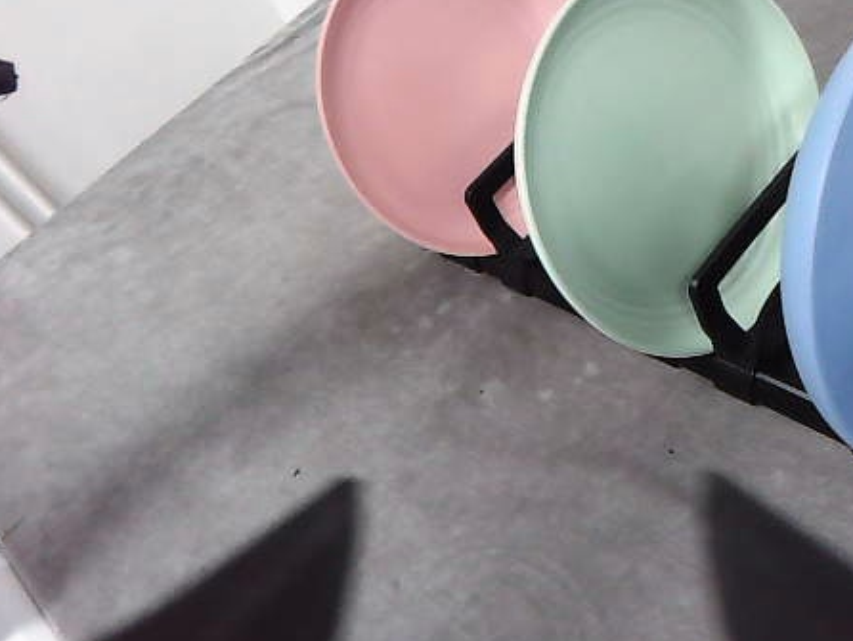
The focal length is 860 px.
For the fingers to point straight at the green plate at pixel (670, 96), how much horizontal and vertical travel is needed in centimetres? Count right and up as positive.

[7.4, 0.7]

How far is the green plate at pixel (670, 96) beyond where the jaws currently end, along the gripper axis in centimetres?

34.9

